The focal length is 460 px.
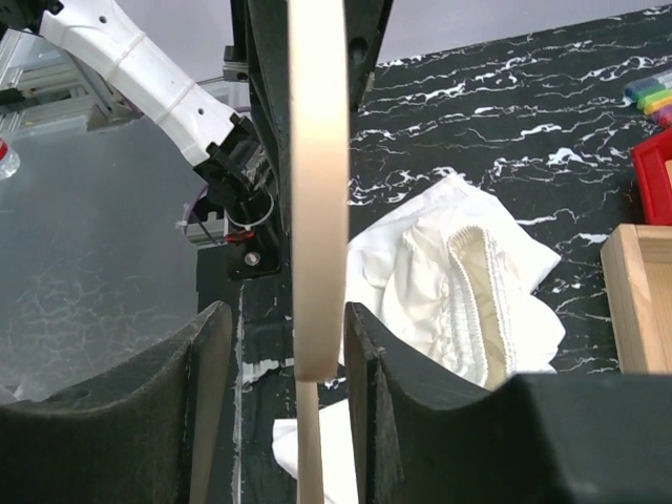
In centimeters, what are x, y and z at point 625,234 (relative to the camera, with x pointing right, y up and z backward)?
(29.1, 1.8, -47.3)

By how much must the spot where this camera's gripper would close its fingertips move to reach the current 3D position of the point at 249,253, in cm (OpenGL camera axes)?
(-9.5, 1.7, -43.2)

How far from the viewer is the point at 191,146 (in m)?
0.478

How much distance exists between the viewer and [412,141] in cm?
65.0

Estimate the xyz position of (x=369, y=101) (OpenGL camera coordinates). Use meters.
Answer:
(0.050, 0.232, -0.706)

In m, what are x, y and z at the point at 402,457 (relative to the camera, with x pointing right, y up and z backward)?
(0.009, -0.028, -0.062)

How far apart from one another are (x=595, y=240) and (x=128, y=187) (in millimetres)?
642

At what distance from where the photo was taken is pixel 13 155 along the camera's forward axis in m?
0.740

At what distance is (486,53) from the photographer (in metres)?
0.724

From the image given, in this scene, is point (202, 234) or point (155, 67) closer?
point (155, 67)

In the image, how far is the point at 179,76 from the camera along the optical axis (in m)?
0.464

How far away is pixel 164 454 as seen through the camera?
7.6 centimetres

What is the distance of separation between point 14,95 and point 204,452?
40.06 inches

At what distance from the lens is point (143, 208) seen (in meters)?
0.661

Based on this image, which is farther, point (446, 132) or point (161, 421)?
point (446, 132)

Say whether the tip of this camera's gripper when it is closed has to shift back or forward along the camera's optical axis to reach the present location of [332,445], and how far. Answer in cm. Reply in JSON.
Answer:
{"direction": "forward", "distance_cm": 26.6}

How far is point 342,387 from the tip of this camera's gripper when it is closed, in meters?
0.357

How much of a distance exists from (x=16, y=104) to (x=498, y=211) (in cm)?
90.6

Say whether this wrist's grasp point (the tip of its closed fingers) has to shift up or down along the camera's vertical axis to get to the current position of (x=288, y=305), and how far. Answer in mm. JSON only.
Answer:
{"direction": "down", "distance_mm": 45}

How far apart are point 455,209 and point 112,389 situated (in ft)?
1.592

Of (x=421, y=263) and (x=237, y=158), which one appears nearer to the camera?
(x=421, y=263)

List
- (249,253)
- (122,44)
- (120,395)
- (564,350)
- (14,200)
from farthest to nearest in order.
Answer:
(14,200) → (249,253) → (564,350) → (122,44) → (120,395)

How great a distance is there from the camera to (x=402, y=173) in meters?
0.622

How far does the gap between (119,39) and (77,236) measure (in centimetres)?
33.7

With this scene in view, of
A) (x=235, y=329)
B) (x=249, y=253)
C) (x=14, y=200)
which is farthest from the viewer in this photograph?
(x=14, y=200)

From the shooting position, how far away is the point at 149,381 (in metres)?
0.078

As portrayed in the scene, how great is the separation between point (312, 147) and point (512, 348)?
0.328 meters
